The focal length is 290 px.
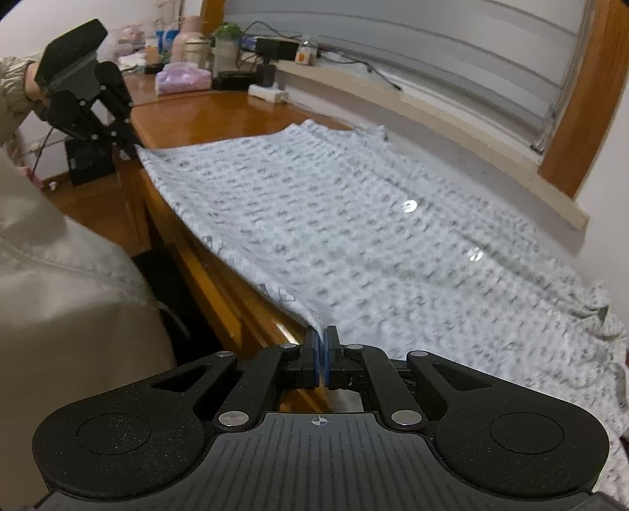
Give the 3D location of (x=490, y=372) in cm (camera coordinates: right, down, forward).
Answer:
(14.8, 9.6, 21.4)

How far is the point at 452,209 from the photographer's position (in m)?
0.40

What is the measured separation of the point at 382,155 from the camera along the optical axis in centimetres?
49.3

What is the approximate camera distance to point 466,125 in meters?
0.47

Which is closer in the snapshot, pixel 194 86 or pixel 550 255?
pixel 550 255

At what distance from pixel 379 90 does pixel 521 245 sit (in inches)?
15.68

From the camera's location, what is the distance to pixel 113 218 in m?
1.39

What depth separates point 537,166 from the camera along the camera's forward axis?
1.406 ft

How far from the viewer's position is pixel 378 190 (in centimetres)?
39.9

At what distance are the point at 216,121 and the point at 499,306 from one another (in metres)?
0.59

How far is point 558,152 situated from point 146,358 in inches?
23.52

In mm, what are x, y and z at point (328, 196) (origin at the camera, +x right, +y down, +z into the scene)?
(11, -84, 369)

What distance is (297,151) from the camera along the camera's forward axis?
445mm

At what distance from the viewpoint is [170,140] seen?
0.44m

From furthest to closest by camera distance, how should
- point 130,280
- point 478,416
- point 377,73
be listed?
point 377,73 → point 130,280 → point 478,416

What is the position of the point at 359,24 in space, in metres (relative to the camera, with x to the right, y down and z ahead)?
(0.098, -0.600, 0.561)

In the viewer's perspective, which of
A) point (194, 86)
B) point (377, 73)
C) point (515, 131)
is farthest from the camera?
point (194, 86)

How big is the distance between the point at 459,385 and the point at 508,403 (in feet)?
0.07

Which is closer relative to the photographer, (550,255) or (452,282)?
(452,282)

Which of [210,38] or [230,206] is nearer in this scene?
[230,206]

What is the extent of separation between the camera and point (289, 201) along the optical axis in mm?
345

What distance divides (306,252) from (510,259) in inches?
10.93

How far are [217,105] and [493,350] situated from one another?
0.72m
